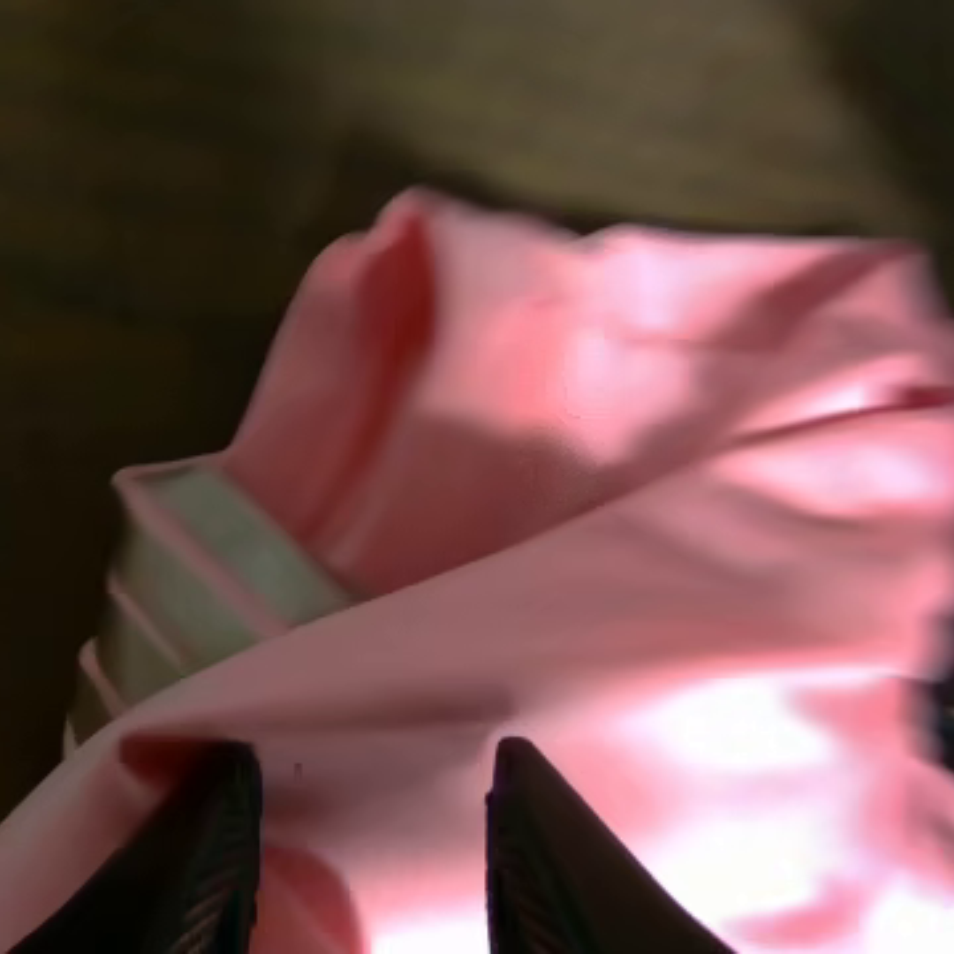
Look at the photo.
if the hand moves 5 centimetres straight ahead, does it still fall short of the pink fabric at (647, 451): Yes.
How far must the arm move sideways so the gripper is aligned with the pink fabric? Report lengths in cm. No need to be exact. 5 centimetres right.
